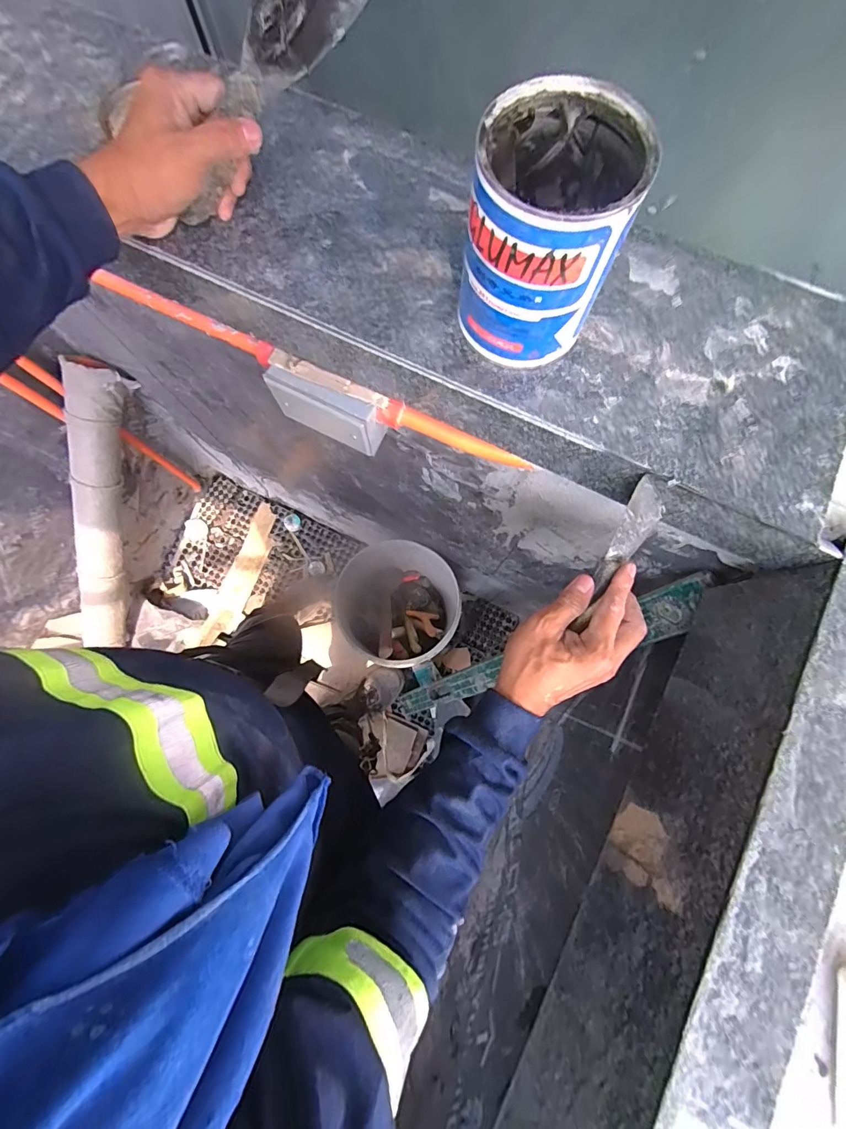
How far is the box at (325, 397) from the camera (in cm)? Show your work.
Edge pixels: (263, 373), (386, 431)
Actual size ≈ 14.4 cm
Apparent size = √((386 - 263)² + (431 - 373)²) = 136 px
Focal length ≈ 430 px
Distance = focal length · actual size / apparent size = 430 · 14.4 / 136 = 45.5 cm
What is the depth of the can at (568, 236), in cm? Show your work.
Edge pixels: (607, 83), (478, 353)
Actual size ≈ 20.5 cm
Apparent size = √((607 - 478)² + (353 - 83)²) = 299 px
Distance = focal length · actual size / apparent size = 430 · 20.5 / 299 = 29.5 cm
